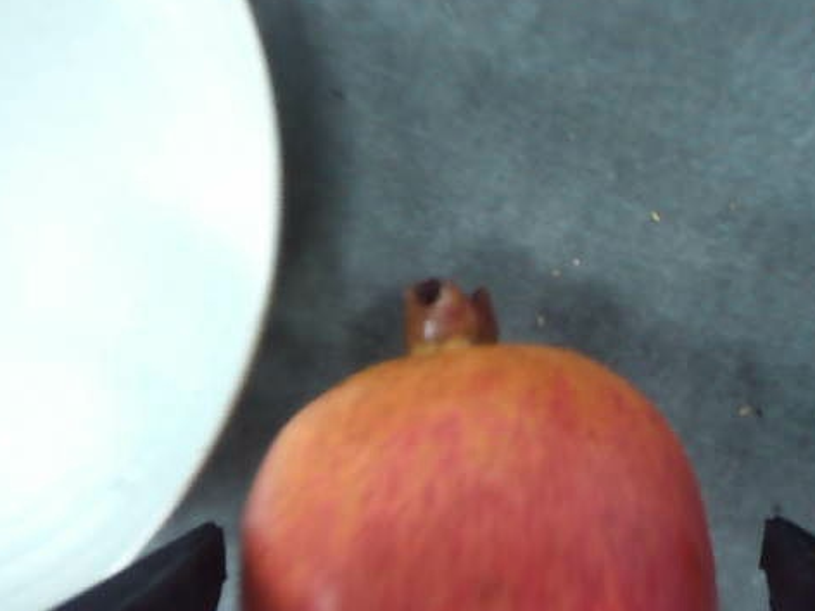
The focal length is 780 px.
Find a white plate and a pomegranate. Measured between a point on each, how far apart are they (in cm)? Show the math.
White plate: pixel (83, 296), depth ≈ 16.8 cm
Pomegranate: pixel (480, 553), depth ≈ 9.4 cm
Offset across the image ≈ 9.4 cm
Depth offset = 16.8 - 9.4 = 7.4 cm
Distance = √(offset across the image² + depth offset²) = √(9.4² + 7.4²) = 12.0 cm
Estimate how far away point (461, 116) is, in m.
0.170
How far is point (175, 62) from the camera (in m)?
0.163
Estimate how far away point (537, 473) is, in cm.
10.0
